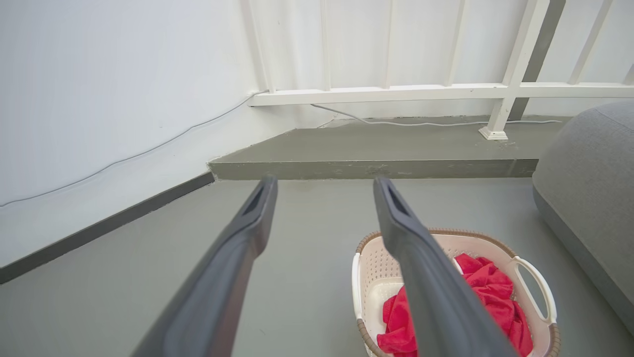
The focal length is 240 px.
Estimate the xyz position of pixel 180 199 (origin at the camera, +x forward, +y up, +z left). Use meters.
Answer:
(0.799, -0.099, 0.454)

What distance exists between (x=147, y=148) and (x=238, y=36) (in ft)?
1.390

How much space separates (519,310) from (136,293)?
0.756m

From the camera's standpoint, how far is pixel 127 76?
586 millimetres

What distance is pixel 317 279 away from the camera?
536mm

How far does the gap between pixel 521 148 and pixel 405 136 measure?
0.367 m

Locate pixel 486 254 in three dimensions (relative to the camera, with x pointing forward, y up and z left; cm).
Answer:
(44.1, -15.8, -32.0)

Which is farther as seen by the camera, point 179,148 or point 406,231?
point 179,148

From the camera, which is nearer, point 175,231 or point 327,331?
point 327,331

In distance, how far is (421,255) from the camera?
0.226 feet

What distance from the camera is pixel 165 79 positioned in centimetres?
64.3

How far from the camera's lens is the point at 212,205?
0.766 metres

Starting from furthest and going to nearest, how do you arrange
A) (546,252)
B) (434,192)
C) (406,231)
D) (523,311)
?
(434,192) > (546,252) > (523,311) > (406,231)

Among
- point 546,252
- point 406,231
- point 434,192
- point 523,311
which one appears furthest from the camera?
point 434,192

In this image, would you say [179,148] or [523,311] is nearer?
[523,311]

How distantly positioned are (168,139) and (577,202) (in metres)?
1.005

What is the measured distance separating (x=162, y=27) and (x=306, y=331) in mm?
772

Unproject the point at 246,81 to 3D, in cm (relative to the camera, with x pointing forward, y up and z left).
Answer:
(78.6, 29.1, 22.7)

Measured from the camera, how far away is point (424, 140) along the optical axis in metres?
0.851

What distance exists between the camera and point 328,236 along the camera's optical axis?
633mm

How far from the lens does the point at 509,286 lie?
1.252 ft

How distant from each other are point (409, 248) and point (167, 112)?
780 millimetres

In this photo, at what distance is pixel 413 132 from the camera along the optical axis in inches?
35.40
